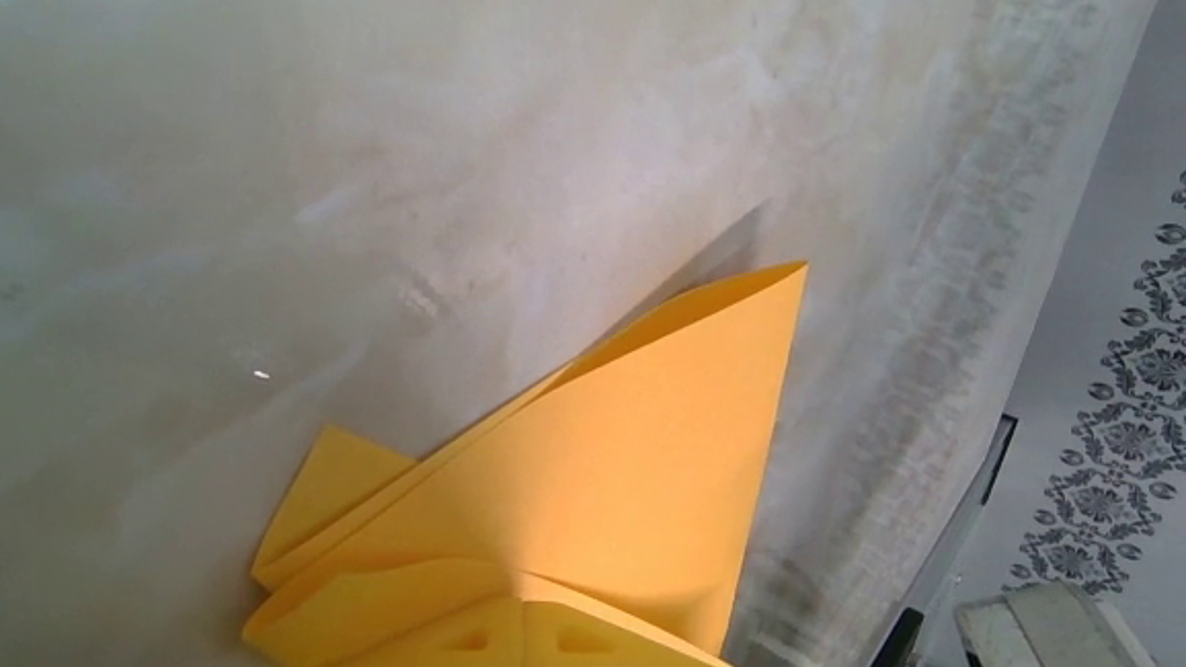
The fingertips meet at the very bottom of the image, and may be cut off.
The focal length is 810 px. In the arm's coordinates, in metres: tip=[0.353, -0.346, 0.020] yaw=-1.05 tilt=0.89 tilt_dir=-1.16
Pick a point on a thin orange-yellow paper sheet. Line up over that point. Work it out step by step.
Thin orange-yellow paper sheet: at (608, 483)
Where the gripper would land: (497, 623)
Offset right in the picture ≈ 0.018 m
Offset up in the picture ≈ 0.010 m
Picture right, in the arm's axes = (cos(yaw), sin(yaw)) = (cos(-1.05), sin(-1.05)) = (0.498, -0.867)
Picture up, in the arm's axes = (-sin(yaw), cos(yaw)) = (0.867, 0.498)
Move = offset right × picture right + offset up × picture up = 0.018 × (0.498, -0.867) + 0.010 × (0.867, 0.498) = (0.018, -0.011) m
Target = tip + move = (0.353, -0.346) + (0.018, -0.011) = (0.371, -0.357) m
Distance to move = √(0.018² + (-0.011)²) = 0.021 m
Lined up already (within 0.02 m)? 0.021 ≥ 0.02, so no
